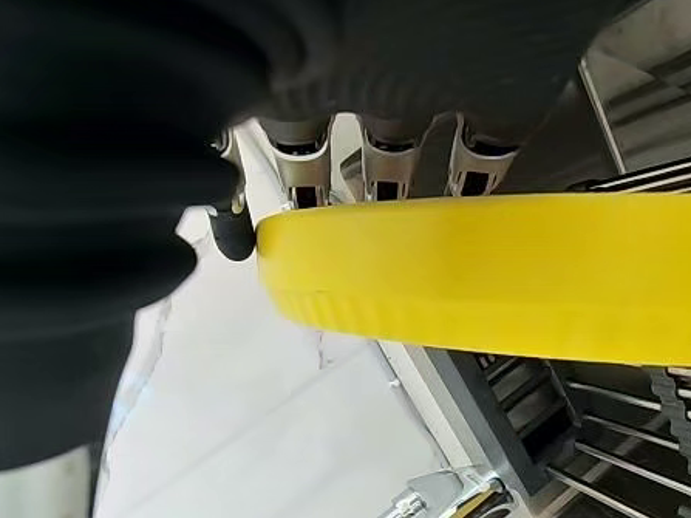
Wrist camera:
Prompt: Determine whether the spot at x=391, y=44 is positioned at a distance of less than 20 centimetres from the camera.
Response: yes

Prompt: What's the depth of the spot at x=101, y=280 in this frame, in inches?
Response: I'd estimate 2.3 inches.

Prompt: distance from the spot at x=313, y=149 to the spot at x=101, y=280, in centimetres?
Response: Best guess: 9.5 centimetres.

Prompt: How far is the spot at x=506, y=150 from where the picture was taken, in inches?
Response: 5.0 inches.

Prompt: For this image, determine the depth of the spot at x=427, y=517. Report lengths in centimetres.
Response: About 40.7 centimetres from the camera.

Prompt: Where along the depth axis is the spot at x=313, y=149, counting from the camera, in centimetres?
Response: 14.4 centimetres.

